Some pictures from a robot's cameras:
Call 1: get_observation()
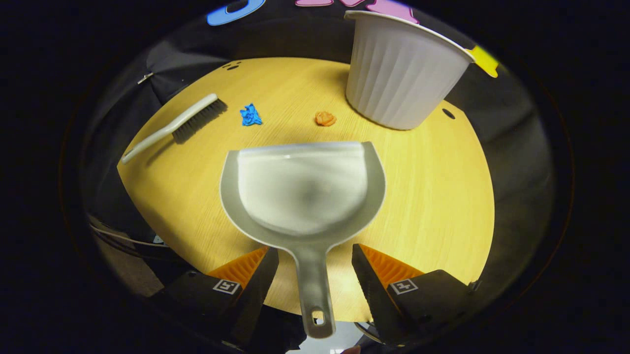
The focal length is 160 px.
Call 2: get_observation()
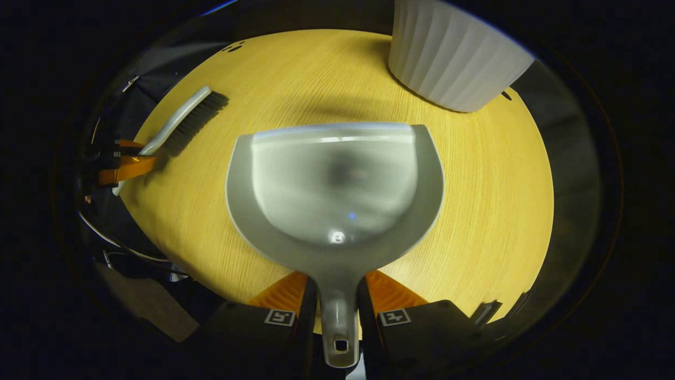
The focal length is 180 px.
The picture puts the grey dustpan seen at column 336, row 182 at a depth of 166 millimetres.
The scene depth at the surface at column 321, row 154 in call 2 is 168 millimetres.
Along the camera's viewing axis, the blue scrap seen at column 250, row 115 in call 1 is 231 millimetres out.
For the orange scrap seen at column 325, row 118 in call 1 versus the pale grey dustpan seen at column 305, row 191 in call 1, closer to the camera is the pale grey dustpan.
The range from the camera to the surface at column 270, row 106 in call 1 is 263 millimetres.
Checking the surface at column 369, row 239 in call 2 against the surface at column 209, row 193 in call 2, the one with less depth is the surface at column 369, row 239 in call 2.
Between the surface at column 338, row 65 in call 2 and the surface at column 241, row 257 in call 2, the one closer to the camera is the surface at column 241, row 257 in call 2.
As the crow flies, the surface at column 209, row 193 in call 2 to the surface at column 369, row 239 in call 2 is 196 millimetres.
